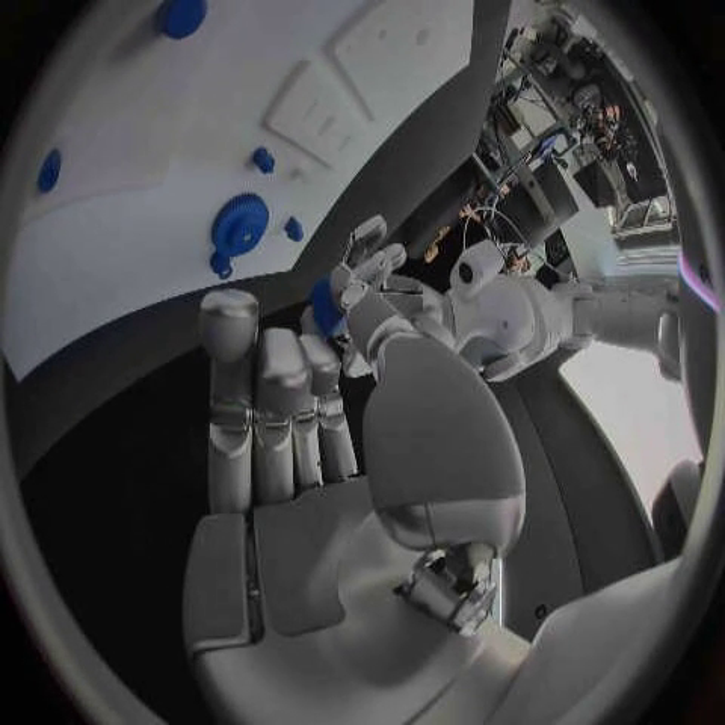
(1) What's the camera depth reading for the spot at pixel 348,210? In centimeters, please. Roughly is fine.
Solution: around 32cm
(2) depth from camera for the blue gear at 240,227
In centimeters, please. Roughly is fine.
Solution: around 15cm
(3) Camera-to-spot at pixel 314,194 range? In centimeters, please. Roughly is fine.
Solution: around 22cm
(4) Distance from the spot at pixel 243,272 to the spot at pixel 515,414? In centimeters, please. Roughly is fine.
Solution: around 263cm
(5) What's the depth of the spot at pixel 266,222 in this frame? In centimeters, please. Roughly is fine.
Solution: around 18cm
